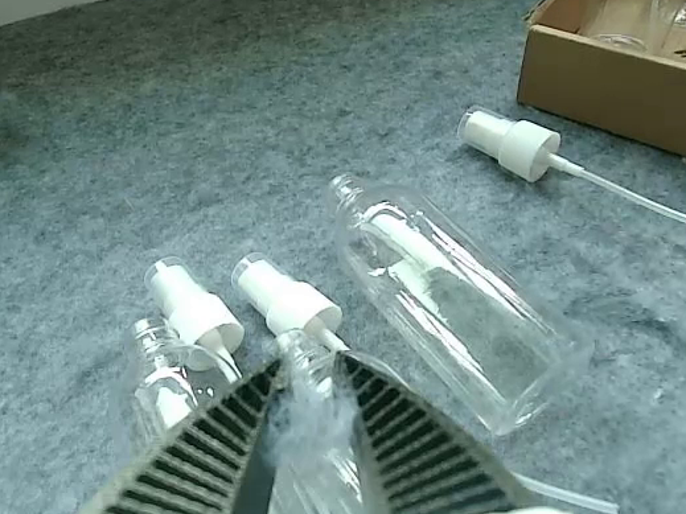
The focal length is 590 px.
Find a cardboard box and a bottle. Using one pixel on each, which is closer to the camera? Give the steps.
Cardboard box: pixel (678, 107), depth ≈ 25.4 cm
Bottle: pixel (502, 349), depth ≈ 21.5 cm
Depths: 21.5 < 25.4
Closer: bottle
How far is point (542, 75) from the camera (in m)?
0.282
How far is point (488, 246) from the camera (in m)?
0.246
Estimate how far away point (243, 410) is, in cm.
11.4
